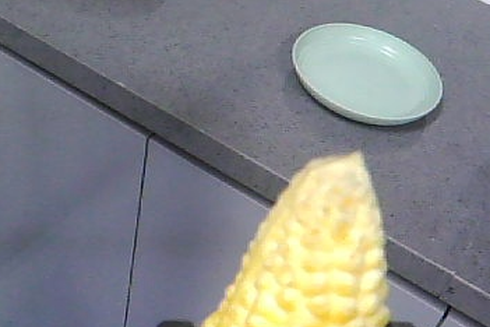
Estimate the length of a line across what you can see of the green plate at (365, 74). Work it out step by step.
Real span ~ 19.4 cm
Endpoints: (293, 50), (439, 99)
Span in pixels = sqrt((439 - 293)**2 + (99 - 50)**2) = 154 px
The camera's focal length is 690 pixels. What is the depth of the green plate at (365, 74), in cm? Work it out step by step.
Distance = focal length * real span / span in pixels = 690 * 19.4 / 154 = 86.9 cm
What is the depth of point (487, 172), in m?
0.82
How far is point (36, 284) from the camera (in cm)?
118.9
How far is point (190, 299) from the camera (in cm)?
97.5
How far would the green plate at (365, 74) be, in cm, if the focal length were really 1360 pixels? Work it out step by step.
Distance = focal length * real span / span in pixels = 1360 * 19.4 / 154 = 171.3 cm
